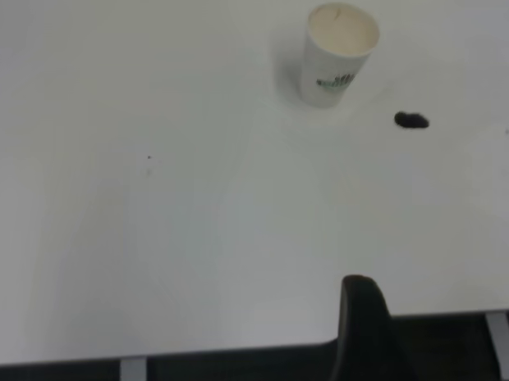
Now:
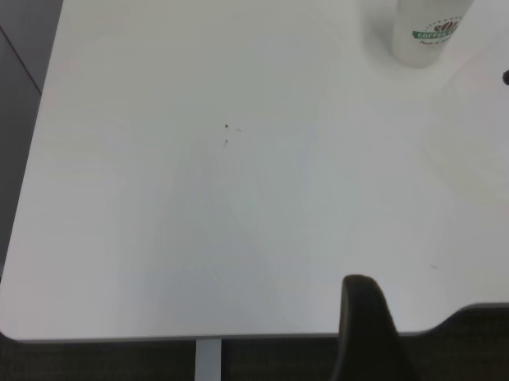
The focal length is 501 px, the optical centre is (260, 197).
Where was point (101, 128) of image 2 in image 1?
[23, 158]
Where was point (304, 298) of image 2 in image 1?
[220, 321]
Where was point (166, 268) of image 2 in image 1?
[89, 297]
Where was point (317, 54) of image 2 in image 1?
[233, 91]
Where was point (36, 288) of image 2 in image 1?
out of view
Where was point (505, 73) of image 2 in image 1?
[396, 114]
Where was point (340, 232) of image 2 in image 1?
[253, 259]
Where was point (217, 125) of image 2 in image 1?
[140, 157]
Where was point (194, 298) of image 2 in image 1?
[117, 325]
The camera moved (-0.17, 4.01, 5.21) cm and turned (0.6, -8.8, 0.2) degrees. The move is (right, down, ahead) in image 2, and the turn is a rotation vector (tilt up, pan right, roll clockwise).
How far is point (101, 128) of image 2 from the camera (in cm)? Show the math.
Same point in image 1: (23, 158)
Lens distortion: small
Corrected for the turn = (23, 158) rotated by (-0.6, 8.8, -0.2) degrees = (111, 166)
Disparity in y = 166 - 128 = 38 px
Pixels from centre = 166 - 197 = -31 px
Depth = (focal length * move down - pixels from centre * move ahead) / disparity = (501 * 4.01 - (-31) * 5.21) / 38 = (2009.01 - (-161.51)) / 38 = 2170.52 / 38 = 57.1 cm
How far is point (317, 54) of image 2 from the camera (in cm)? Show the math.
Same point in image 1: (233, 91)
Lens distortion: small
Corrected for the turn = (233, 91) rotated by (-0.6, 8.8, -0.2) degrees = (310, 96)
Disparity in y = 96 - 54 = 42 px
Pixels from centre = 96 - 197 = -101 px
Depth = (focal length * move down - pixels from centre * move ahead) / disparity = (501 * 4.01 - (-101) * 5.21) / 42 = (2009.01 - (-526.21)) / 42 = 2535.22 / 42 = 60.4 cm
